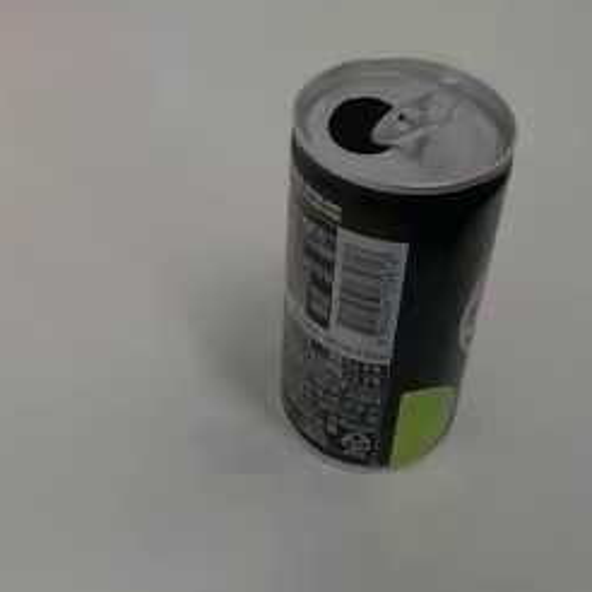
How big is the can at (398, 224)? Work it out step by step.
Real size ≈ 11.2 cm
Edges: (387, 464), (407, 58)
Size in the image = sqrt((407 - 387)^2 + (464 - 58)^2) = 406 px
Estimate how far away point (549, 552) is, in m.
0.248
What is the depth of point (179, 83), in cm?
41.3
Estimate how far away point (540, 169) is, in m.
0.372
